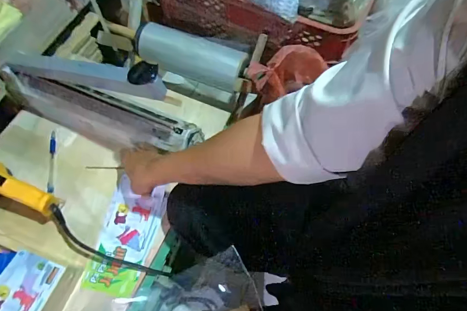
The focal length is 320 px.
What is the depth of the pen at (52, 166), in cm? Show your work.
Edge pixels: (53, 130), (50, 193)
True span across the line of sight ≈ 12.1 cm
Span in pixels = √((53 − 50)² + (193 − 130)²) = 63 px
Distance from the camera = focal length × true span / span in pixels = 320 × 12.1 / 63 = 61.5 cm
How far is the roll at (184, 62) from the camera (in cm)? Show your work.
Edge pixels: (134, 38), (243, 74)
True span across the line of sight ≈ 29.7 cm
Span in pixels = √((243 − 134)² + (74 − 38)²) = 115 px
Distance from the camera = focal length × true span / span in pixels = 320 × 29.7 / 115 = 82.6 cm
